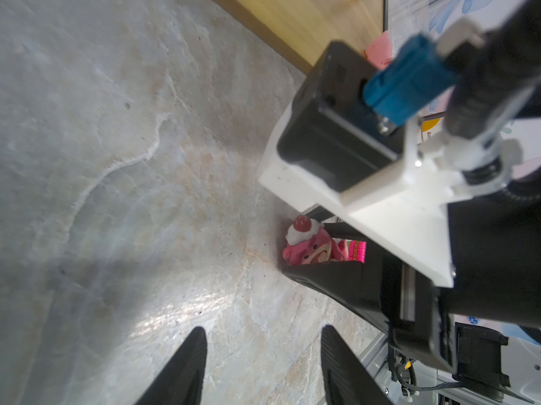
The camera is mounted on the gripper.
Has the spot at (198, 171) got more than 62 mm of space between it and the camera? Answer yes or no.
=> yes
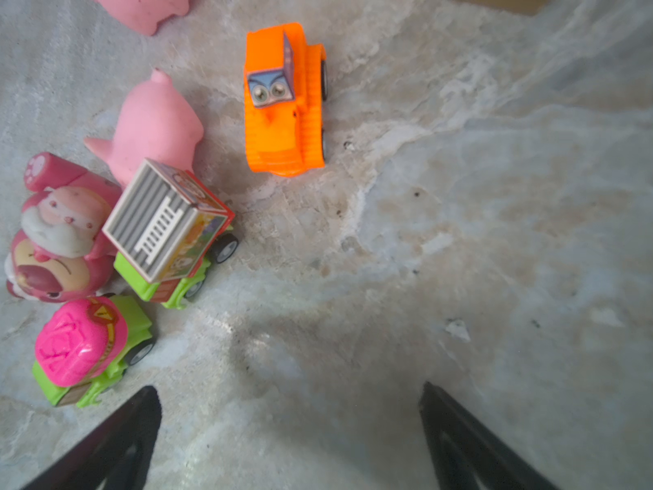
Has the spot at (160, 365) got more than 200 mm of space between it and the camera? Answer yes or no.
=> no
